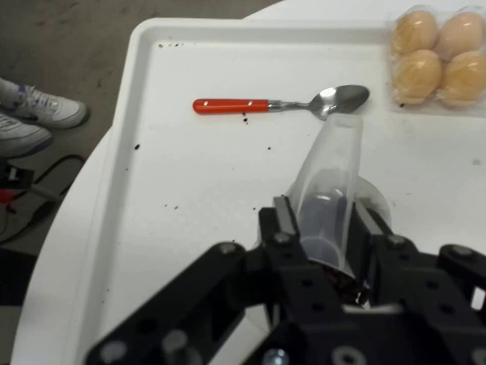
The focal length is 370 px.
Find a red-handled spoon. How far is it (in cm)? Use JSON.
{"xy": [236, 106], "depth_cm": 41.5}
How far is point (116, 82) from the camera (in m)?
1.379
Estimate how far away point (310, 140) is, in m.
0.404
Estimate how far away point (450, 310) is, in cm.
8.9
